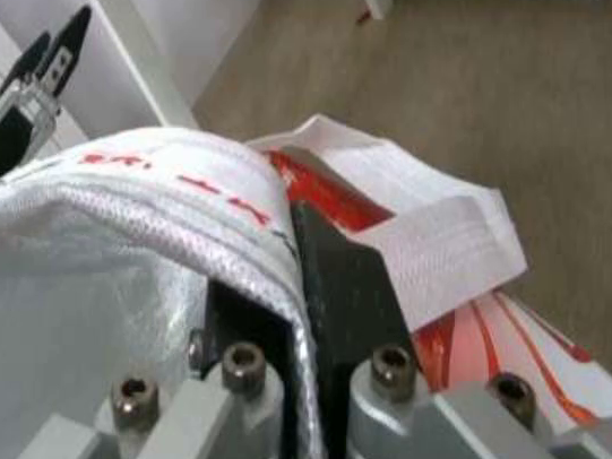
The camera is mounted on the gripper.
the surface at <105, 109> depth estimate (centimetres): 137.6
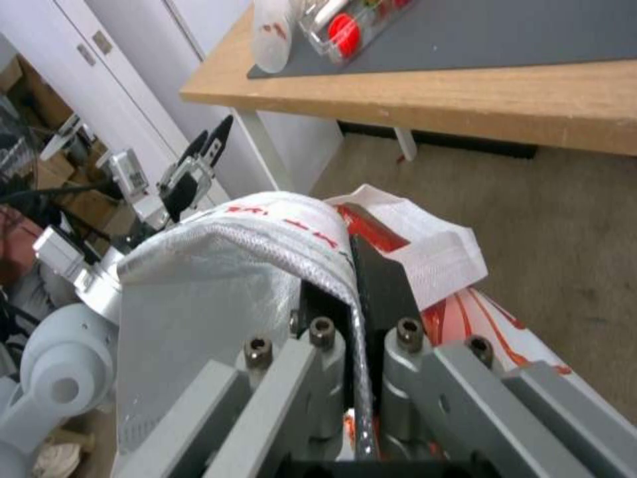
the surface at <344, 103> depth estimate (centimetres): 36.0
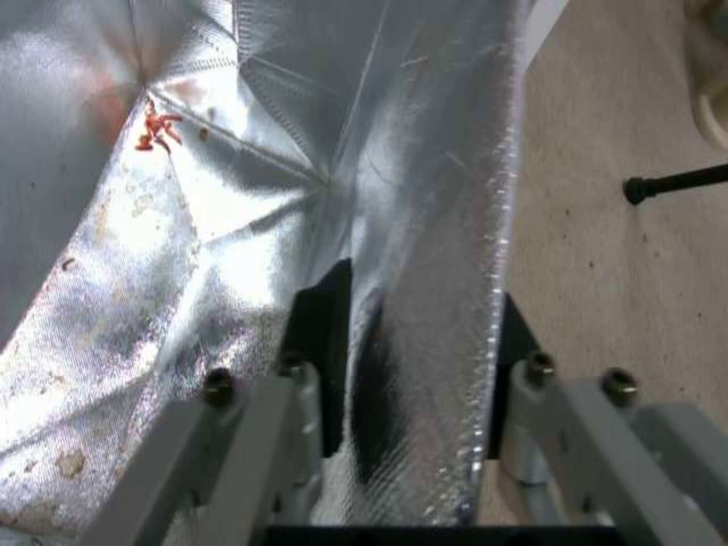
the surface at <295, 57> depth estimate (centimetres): 28.0
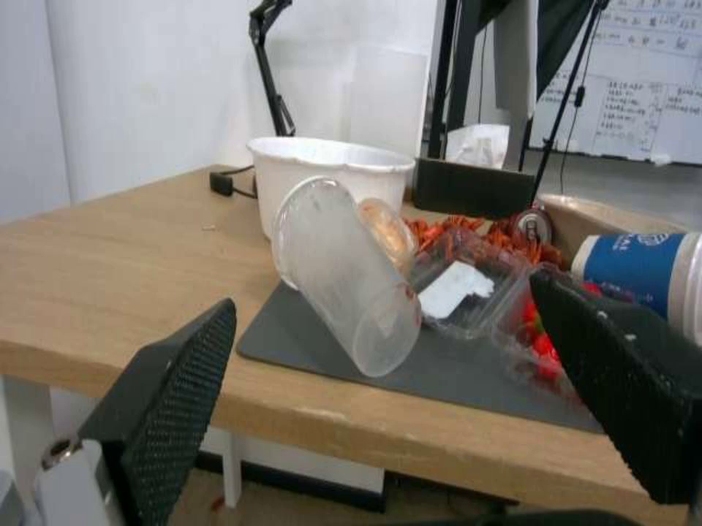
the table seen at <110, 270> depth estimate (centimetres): 35.0
